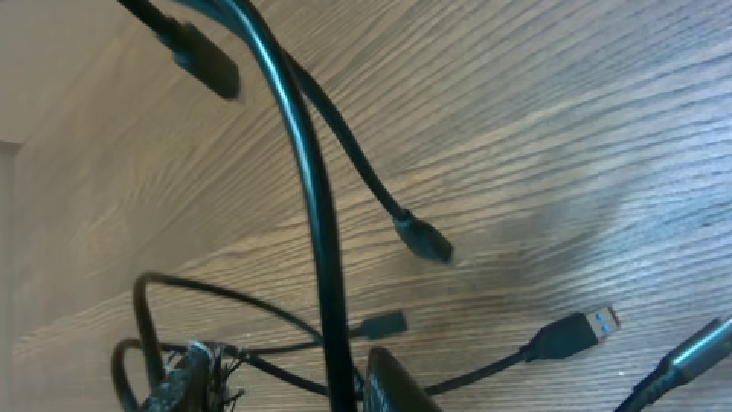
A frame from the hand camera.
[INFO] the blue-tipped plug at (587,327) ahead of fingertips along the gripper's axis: 13 cm
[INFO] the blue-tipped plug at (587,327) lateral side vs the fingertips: right
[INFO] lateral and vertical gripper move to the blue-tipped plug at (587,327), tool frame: right by 14 cm / down by 10 cm
